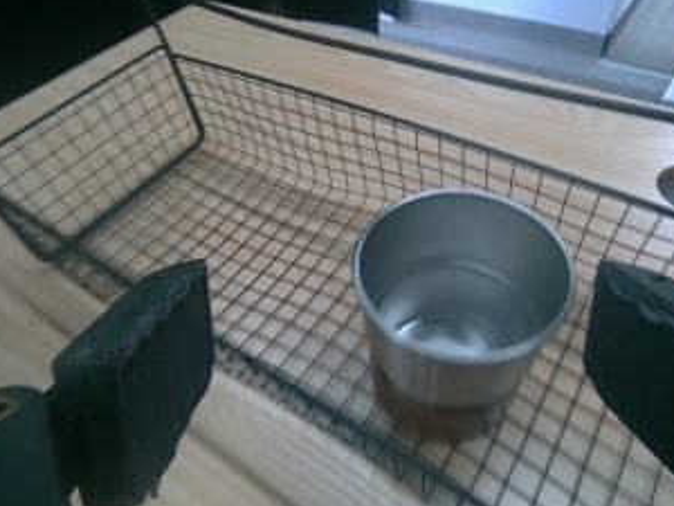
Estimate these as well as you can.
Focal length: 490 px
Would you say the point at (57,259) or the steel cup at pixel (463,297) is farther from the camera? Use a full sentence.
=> As for the point at (57,259) and the steel cup at pixel (463,297), the farther away is the point at (57,259).
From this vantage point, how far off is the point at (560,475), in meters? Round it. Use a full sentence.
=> Measured from the camera, the point at (560,475) is 0.20 meters away.
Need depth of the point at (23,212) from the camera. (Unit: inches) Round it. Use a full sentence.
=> In camera coordinates, the point at (23,212) has a depth of 9 inches.
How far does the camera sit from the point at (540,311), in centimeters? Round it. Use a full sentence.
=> The range from the camera to the point at (540,311) is 20 centimeters.
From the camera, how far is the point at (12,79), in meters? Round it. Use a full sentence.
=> The z-distance from the camera to the point at (12,79) is 1.07 meters.
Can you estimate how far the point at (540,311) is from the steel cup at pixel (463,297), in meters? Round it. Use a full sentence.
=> In the real scene, the steel cup at pixel (463,297) and the point at (540,311) are separated by 0.05 meters, point to point.
